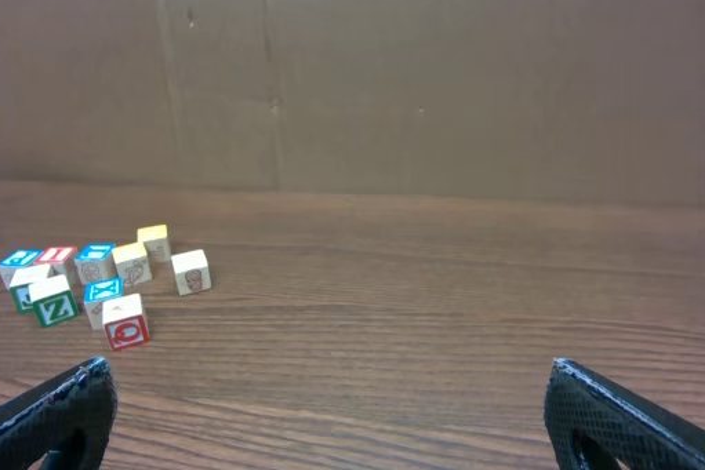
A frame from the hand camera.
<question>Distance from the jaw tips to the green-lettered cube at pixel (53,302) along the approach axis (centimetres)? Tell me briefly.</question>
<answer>About 24.8 cm.</answer>
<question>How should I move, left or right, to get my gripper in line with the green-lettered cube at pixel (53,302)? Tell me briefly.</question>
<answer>Left, as far as I can tell.</answer>
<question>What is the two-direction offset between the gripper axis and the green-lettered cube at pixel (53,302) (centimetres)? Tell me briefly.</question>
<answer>You'd move 24.0 cm left and 15.4 cm down.</answer>
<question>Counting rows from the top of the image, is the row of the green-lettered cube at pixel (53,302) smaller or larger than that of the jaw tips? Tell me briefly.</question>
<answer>The row number is smaller for the green-lettered cube at pixel (53,302).</answer>
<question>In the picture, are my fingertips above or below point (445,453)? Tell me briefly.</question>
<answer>The fingertips appear above point (445,453) in the picture.</answer>
